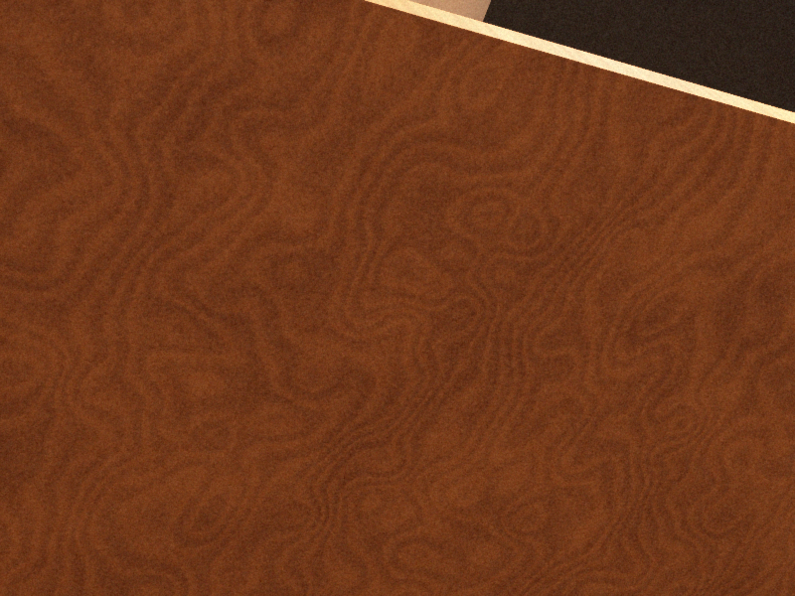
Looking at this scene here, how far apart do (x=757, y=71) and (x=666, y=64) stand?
0.046 metres

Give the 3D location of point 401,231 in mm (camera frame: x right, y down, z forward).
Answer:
(2, -27, 511)

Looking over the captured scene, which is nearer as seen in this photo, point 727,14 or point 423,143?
point 423,143

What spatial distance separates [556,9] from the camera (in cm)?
66.2

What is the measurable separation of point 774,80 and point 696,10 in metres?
0.053

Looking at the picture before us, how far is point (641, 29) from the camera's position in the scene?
647 millimetres

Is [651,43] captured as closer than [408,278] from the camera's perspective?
No

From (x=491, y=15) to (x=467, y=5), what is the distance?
2.4cm

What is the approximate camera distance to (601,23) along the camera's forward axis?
2.148 ft

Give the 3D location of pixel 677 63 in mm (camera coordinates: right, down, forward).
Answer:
(145, -122, 645)

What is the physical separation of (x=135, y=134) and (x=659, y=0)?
0.309 meters

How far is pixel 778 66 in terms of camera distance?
2.055 ft

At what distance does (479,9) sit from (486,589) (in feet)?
1.033

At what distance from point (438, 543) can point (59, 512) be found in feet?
0.603

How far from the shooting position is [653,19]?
64.4 centimetres

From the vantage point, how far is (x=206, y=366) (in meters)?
0.517

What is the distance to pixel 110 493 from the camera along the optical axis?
537 millimetres

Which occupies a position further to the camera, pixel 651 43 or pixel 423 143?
pixel 651 43

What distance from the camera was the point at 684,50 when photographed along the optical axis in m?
0.642

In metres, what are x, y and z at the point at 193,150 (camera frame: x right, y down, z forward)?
(-0.076, -0.055, 0.466)

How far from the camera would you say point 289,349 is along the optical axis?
525mm
